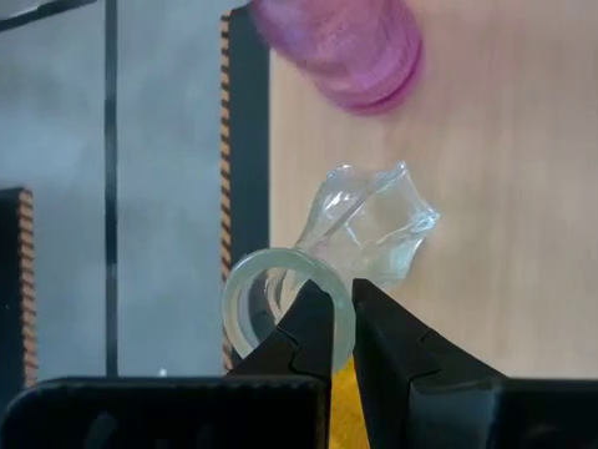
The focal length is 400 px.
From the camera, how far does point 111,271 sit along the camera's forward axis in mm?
1738

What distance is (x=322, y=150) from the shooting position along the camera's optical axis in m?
0.253

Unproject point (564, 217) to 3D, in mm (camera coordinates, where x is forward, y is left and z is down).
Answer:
(197, -133, -3)

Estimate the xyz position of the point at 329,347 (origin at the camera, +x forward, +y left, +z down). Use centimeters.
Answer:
(6.9, -0.5, 2.1)

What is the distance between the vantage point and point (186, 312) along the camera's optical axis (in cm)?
156.3

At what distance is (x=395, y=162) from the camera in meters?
0.233

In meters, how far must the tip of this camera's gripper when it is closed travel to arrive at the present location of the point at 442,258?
0.131

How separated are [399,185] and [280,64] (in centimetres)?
11.4

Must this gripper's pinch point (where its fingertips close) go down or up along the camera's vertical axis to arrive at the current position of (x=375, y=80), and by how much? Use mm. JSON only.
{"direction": "up", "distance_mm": 91}

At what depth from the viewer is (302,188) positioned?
0.848ft

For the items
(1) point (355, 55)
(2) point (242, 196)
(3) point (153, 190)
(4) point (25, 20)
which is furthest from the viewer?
(4) point (25, 20)

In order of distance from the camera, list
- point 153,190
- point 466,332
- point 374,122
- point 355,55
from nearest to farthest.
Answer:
1. point 355,55
2. point 466,332
3. point 374,122
4. point 153,190

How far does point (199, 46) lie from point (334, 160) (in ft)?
4.891

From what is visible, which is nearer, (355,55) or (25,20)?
(355,55)

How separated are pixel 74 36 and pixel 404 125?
2094 millimetres

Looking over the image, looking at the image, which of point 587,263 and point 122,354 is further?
point 122,354

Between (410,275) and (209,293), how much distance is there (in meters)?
1.368

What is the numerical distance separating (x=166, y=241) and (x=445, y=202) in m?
1.513

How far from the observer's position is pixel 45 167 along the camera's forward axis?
6.309ft

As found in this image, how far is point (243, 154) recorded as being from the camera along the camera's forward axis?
56.68 inches

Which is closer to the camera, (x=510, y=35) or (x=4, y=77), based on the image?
(x=510, y=35)

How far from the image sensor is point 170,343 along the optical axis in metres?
1.598

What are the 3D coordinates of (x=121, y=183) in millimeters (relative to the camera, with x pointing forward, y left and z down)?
(1711, 746, -170)

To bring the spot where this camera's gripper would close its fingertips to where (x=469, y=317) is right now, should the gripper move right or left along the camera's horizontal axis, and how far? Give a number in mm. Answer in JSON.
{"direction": "right", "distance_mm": 79}

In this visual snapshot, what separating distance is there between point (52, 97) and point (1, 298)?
1.037 m

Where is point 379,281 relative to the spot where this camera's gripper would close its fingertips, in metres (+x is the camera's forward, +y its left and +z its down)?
(0.118, -0.033, 0.012)

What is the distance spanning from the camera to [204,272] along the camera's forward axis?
5.007 ft
